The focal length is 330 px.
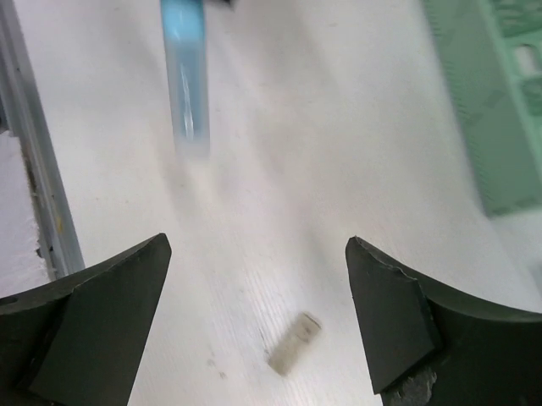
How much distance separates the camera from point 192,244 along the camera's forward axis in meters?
0.339

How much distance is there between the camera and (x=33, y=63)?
1.402 feet

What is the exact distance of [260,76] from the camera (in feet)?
1.175

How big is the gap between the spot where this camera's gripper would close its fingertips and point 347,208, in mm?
183

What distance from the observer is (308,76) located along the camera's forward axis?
34.7cm

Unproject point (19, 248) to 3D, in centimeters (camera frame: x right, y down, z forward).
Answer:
(-29.0, 4.6, 37.6)

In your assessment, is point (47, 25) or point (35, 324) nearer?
point (35, 324)

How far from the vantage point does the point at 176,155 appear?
36.1 centimetres

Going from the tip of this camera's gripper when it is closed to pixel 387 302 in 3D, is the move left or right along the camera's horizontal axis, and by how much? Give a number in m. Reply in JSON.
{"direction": "right", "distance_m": 0.041}

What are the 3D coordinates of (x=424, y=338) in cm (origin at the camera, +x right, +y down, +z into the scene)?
(3.5, 3.0, 7.6)

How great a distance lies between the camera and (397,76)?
12.91 inches

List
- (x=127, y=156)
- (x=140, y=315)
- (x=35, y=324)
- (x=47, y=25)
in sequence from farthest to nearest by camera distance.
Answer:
(x=47, y=25), (x=127, y=156), (x=140, y=315), (x=35, y=324)

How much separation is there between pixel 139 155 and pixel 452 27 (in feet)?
1.075

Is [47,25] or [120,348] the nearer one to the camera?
[120,348]

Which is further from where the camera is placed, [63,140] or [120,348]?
[63,140]

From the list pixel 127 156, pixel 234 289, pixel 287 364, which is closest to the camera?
pixel 287 364

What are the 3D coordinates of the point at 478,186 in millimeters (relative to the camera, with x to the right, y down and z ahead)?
(178, -19, 283)

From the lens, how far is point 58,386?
2.96 inches

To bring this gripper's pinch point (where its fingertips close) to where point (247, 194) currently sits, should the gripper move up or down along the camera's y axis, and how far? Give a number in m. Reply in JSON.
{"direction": "up", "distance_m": 0.030}

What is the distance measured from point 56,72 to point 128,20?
0.372 ft

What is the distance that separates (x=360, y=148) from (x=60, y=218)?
1.127 ft

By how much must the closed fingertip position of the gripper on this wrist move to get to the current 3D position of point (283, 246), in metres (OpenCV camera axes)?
(0.018, 0.020, 0.170)

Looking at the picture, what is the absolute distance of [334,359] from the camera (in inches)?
11.52

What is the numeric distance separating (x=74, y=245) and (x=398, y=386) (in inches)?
14.75

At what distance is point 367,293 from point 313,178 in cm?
21.4

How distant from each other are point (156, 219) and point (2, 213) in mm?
202

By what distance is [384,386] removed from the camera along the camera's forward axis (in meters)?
0.103
